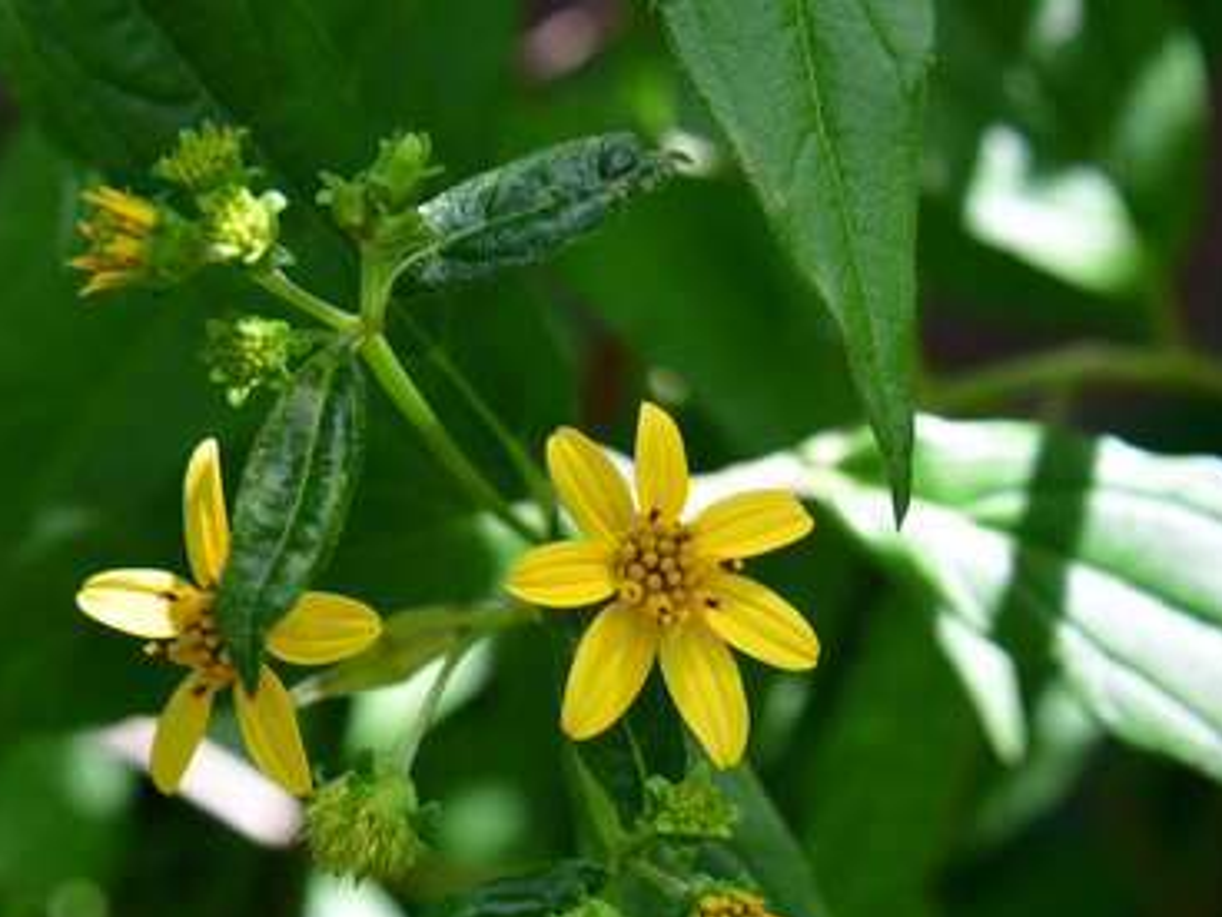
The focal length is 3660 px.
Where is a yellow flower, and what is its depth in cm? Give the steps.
Position in the image: (662, 586)
Opposite edges: (572, 430), (738, 759)
Size in pixels = sqrt((738 - 572)**2 + (759 - 430)**2) = 369 px
Real size ~ 3.3 cm
Distance from the camera = focal length * real size / size in pixels = 3660 * 3.3 / 369 = 32.7 cm
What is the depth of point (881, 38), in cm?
31.3
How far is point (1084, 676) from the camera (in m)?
0.350
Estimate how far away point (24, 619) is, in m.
0.398
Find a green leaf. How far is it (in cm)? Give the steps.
Position in the image: (290, 506)
Opposite edges: (244, 682), (343, 360)
Size in pixels = sqrt((343 - 244)**2 + (682 - 360)**2) = 337 px
Real size ~ 2.8 cm
Distance from the camera = focal length * real size / size in pixels = 3660 * 2.8 / 337 = 30.4 cm
